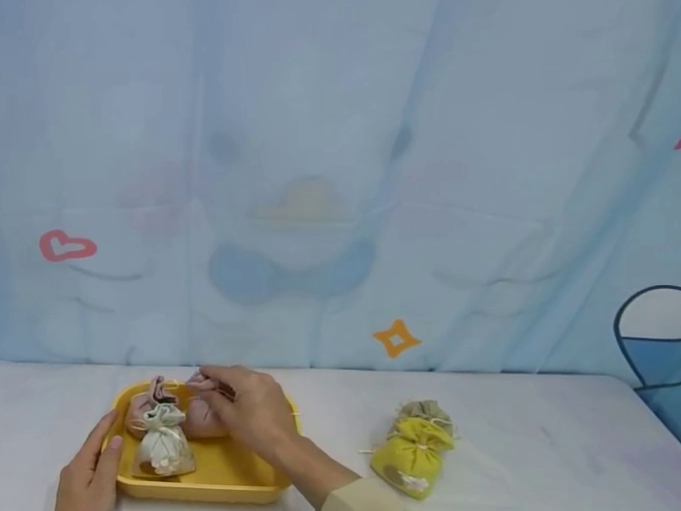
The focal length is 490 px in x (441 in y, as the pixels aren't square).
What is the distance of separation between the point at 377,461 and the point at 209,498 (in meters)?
0.22

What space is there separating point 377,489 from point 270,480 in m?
0.20

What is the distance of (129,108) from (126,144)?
4.2 cm

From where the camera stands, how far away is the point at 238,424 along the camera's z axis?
1.716ft

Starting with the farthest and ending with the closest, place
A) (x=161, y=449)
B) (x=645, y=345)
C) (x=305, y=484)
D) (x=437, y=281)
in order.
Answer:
(x=645, y=345), (x=437, y=281), (x=161, y=449), (x=305, y=484)

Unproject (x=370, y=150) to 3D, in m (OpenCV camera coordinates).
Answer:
(0.025, -0.114, 0.520)

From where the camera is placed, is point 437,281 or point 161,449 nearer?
point 161,449

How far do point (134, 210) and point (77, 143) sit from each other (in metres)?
0.11

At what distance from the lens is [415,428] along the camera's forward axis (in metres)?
0.63

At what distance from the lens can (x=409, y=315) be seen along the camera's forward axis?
738mm

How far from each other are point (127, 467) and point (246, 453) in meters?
0.16

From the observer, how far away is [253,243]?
23.49 inches

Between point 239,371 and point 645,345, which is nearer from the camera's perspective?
point 239,371

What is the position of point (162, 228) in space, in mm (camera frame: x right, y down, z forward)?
(-208, -38, 559)

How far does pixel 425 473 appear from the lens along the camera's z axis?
61.5 cm

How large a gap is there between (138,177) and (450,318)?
0.48m

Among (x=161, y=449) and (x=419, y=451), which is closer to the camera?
(x=161, y=449)

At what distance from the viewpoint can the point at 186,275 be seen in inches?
24.34

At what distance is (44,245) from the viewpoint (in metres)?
0.52

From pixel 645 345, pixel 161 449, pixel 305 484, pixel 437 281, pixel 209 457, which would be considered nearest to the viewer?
pixel 305 484

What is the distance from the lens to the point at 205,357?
2.426 ft

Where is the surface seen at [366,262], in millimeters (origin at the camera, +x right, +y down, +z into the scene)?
(29, 10, 649)

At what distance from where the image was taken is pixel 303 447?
52.4 cm
